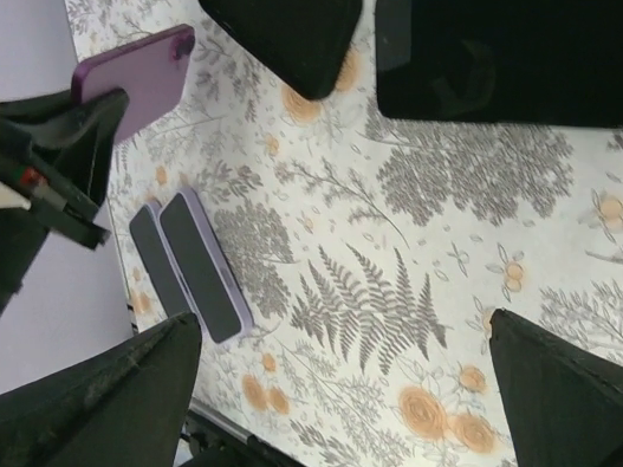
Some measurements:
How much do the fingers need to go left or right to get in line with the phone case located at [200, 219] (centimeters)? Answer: left by 13.6 cm
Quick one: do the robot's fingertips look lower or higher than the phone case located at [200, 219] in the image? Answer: lower
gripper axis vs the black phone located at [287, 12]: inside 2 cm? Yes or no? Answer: no
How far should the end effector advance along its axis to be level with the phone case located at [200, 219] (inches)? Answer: 10.0 in
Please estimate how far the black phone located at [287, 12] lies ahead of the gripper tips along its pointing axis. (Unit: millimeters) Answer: 258 mm
